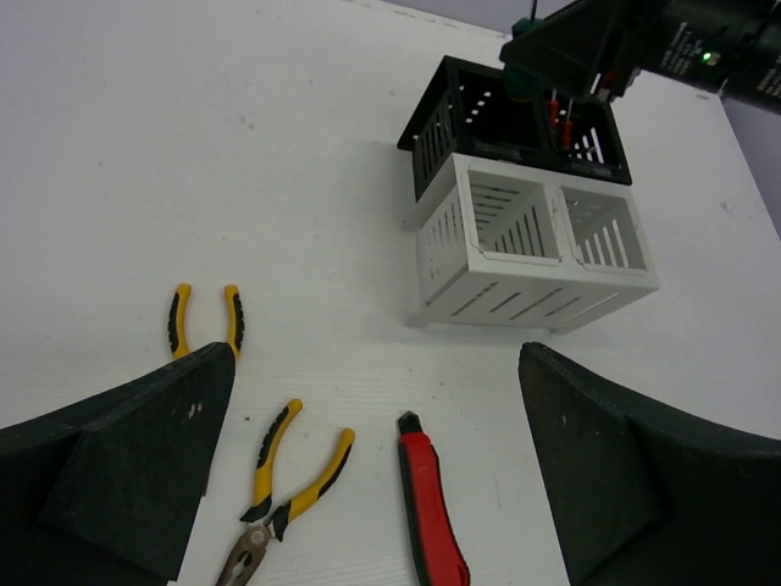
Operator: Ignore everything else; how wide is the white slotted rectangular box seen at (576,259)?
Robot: Approximately 20.4 centimeters.
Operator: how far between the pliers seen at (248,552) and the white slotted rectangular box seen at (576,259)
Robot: Estimated: 33.2 centimeters.
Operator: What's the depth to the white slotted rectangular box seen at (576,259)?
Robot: Its depth is about 38.0 centimeters.
